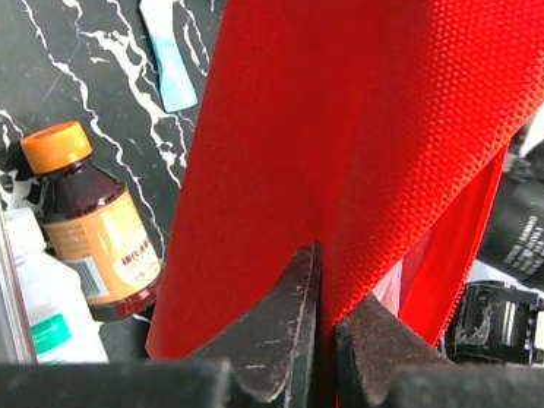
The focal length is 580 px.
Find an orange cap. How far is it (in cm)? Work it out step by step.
Location: (59, 146)
Endpoints: (28, 158), (85, 136)
Apparent size = √((85 − 28)² + (158 − 136)²) = 61 px
True size ≈ 2.7 cm
Distance = focal length × true size ÷ apparent size = 580 × 2.7 ÷ 61 = 25.7 cm
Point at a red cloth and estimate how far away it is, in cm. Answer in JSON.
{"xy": [394, 38], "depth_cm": 10.2}
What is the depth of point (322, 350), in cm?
9.9
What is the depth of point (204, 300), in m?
0.166
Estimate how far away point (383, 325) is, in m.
0.092
